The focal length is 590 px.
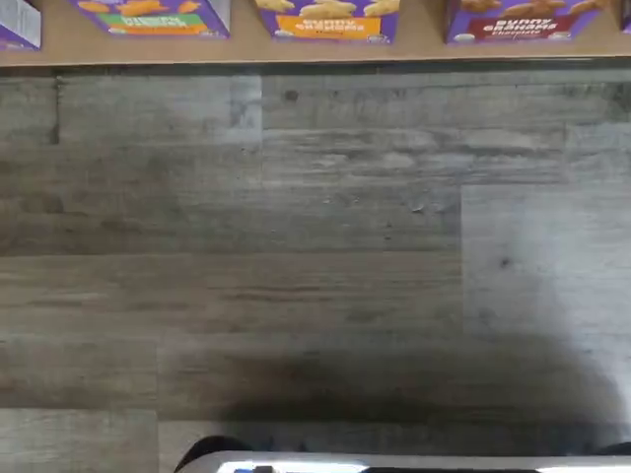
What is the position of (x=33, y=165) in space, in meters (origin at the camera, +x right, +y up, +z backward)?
(-0.375, 0.106, -0.771)

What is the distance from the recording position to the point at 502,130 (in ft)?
2.402

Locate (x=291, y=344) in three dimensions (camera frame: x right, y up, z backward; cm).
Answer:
(-4.1, -12.3, -75.0)

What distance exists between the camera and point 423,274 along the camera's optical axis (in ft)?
2.422

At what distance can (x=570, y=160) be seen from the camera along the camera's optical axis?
0.726 m

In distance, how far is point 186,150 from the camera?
0.758 metres

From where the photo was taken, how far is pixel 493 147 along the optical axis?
733 mm

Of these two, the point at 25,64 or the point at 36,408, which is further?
the point at 36,408

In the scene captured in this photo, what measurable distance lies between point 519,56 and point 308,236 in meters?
0.321

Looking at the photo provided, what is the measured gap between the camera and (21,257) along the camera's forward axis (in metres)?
0.773

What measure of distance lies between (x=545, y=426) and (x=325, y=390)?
0.271m

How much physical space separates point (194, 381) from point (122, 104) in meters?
0.365

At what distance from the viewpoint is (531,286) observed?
2.393 ft

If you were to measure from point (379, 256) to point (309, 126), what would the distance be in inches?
7.31

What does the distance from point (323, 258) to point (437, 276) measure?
0.143m

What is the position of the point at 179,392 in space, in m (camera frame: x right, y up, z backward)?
(-0.183, -0.185, -0.759)

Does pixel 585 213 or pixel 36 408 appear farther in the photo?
pixel 36 408

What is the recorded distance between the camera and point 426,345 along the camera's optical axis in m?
0.738

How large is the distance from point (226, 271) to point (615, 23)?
53.1 centimetres

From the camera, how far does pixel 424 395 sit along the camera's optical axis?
73.9 cm
